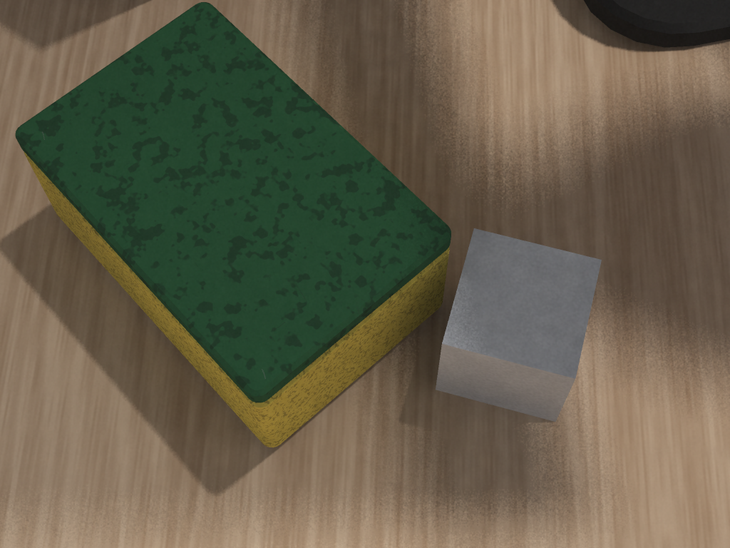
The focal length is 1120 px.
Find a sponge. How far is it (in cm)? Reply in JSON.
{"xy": [240, 218], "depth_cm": 24.7}
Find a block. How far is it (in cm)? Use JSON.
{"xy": [517, 325], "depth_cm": 24.5}
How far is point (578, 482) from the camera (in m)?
0.260
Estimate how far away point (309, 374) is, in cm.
24.2
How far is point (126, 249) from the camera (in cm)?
24.4
